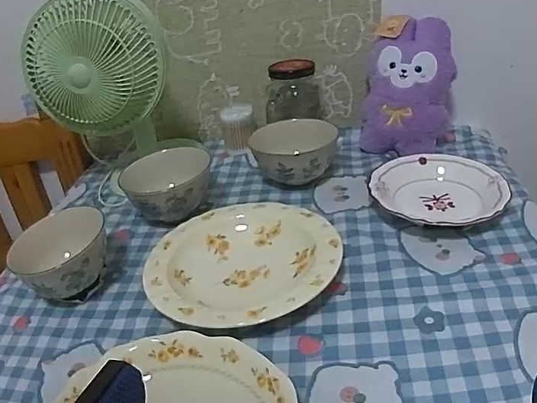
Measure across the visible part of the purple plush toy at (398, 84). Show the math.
Actual size: about 12.0 cm
Edges: (368, 80), (447, 91)
Size in pixels = sqrt((447 - 368)^2 + (91 - 80)^2) = 80 px
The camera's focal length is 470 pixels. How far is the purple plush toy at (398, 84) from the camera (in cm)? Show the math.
Distance = focal length * actual size / size in pixels = 470 * 12.0 / 80 = 70.5 cm
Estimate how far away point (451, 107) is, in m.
0.78
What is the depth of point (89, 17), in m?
0.47
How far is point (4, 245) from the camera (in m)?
0.91
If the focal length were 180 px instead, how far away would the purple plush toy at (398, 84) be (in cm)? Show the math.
Distance = focal length * actual size / size in pixels = 180 * 12.0 / 80 = 27.0 cm
